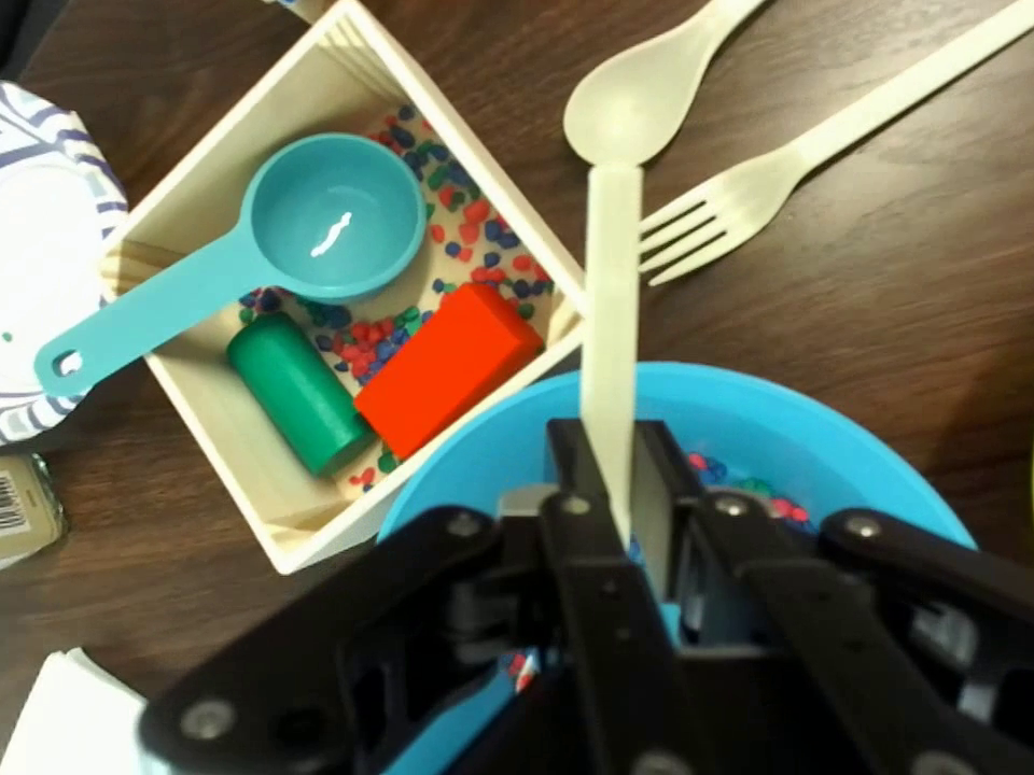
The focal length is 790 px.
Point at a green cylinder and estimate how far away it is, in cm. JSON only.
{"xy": [297, 393], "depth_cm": 28.8}
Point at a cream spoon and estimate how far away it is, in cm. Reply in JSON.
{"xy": [613, 290], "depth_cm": 16.3}
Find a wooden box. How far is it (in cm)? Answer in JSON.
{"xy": [473, 157], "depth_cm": 23.3}
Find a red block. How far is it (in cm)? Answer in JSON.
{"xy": [451, 366], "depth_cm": 26.2}
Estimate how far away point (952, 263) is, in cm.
24.9
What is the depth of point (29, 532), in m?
0.335
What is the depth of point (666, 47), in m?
0.266
